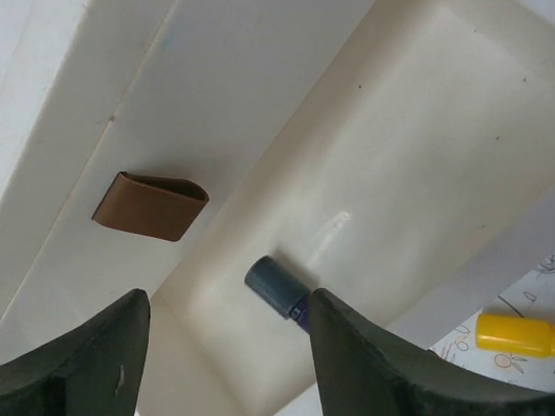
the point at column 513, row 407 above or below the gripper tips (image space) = below
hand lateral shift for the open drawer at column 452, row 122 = right 10.0 centimetres
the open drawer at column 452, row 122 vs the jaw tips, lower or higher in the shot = higher
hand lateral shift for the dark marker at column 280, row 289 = right 2.7 centimetres
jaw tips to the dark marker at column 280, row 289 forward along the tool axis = 5.2 centimetres
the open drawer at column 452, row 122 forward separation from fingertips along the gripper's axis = 8.8 centimetres
